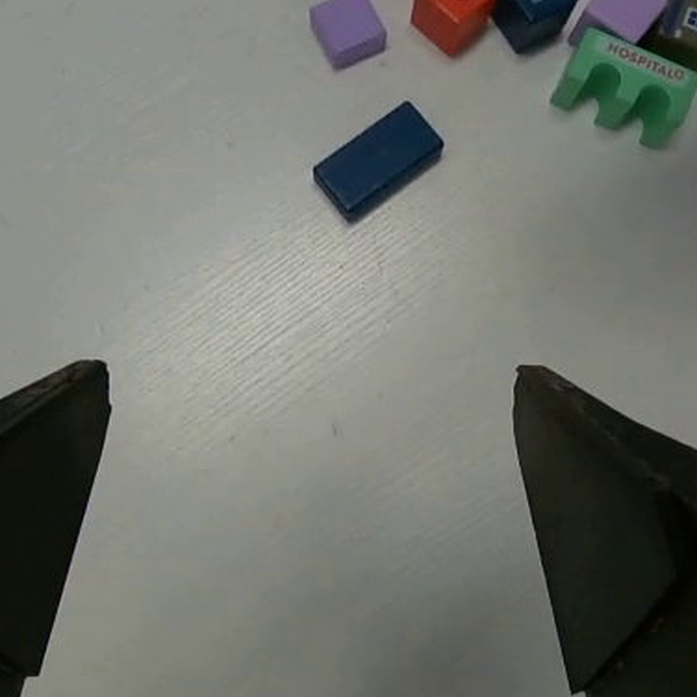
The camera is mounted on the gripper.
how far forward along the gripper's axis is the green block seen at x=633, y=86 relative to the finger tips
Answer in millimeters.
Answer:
215 millimeters
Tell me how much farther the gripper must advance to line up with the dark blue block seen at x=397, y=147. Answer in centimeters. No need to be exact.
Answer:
20 centimeters
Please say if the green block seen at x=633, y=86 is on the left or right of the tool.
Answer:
Right
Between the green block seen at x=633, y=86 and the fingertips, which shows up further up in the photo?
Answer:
The green block seen at x=633, y=86
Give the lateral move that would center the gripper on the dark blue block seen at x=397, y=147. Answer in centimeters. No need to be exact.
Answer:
4 centimeters right
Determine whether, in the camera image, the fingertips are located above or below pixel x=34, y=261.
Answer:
Below
